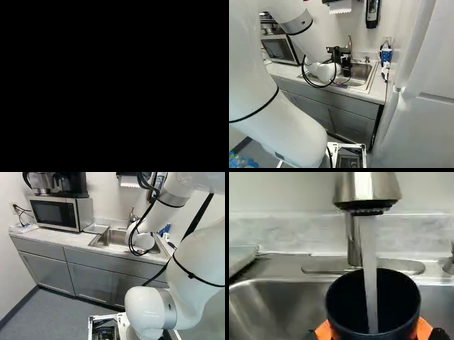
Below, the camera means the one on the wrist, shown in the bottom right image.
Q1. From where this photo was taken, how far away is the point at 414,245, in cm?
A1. 42cm

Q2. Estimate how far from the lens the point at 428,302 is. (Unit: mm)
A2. 318mm

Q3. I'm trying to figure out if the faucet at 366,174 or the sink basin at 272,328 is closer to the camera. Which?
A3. the faucet

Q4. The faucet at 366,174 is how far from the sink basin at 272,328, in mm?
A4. 396mm

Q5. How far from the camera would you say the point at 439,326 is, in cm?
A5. 32cm

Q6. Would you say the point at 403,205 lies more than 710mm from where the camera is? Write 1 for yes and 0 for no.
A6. 0

